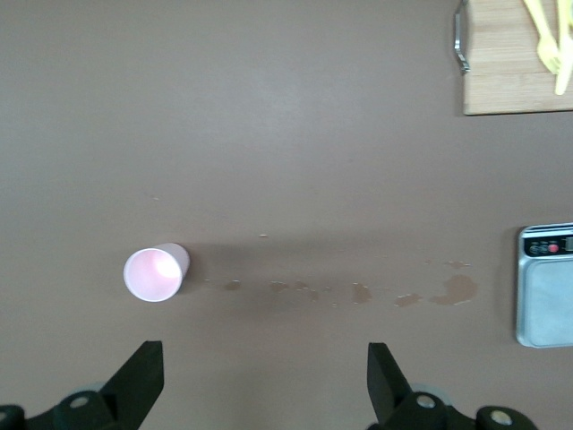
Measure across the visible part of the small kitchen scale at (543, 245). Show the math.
True size ≈ 19.6 cm
Edge pixels: (544, 225), (544, 347)
Size in pixels = 347 − 225 = 122 px
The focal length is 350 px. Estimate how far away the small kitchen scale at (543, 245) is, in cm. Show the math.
Depth = focal length × true size ÷ size in pixels = 350 × 19.6 ÷ 122 = 56.2 cm
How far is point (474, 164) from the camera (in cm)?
54.0
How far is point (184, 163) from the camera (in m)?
0.53
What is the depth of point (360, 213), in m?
0.55
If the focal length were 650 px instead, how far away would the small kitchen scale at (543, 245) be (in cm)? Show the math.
Depth = focal length × true size ÷ size in pixels = 650 × 19.6 ÷ 122 = 104.4 cm
